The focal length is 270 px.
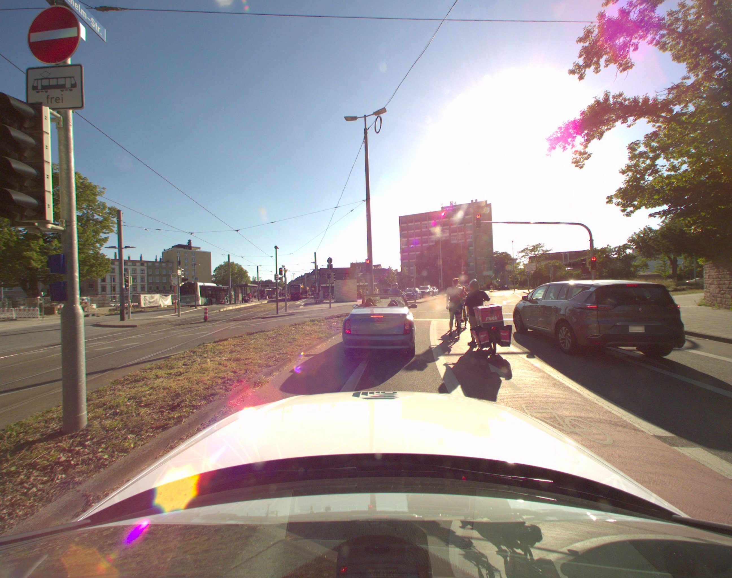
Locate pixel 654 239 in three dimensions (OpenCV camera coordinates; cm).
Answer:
(1500, -249, 1449)

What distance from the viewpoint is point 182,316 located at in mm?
21036

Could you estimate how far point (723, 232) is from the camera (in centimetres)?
1255

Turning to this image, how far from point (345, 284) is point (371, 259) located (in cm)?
1856

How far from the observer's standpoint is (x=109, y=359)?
6.97 meters

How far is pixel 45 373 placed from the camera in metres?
5.80

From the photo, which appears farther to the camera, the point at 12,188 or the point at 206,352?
the point at 206,352

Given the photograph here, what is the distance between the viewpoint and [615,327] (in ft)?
17.6

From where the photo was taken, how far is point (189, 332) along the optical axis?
11637 millimetres

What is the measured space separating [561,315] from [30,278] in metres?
58.0

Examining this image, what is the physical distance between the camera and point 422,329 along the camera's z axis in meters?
10.2

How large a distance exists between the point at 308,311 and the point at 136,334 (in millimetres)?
11106

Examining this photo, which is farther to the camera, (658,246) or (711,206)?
(658,246)

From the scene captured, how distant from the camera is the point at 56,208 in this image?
260cm

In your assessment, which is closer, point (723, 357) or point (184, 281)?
point (723, 357)

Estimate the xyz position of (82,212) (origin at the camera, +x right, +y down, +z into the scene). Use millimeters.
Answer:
(-3083, -793, 2924)

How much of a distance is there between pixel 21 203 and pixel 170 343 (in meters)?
7.46

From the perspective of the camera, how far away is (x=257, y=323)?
47.7 ft

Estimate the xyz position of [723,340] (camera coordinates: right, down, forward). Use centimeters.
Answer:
(935, 139, 726)

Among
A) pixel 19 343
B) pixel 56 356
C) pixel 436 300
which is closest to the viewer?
pixel 56 356

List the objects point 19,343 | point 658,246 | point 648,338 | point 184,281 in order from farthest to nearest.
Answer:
point 184,281 → point 658,246 → point 19,343 → point 648,338

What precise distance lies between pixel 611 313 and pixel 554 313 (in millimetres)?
1344

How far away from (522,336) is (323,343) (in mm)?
5937
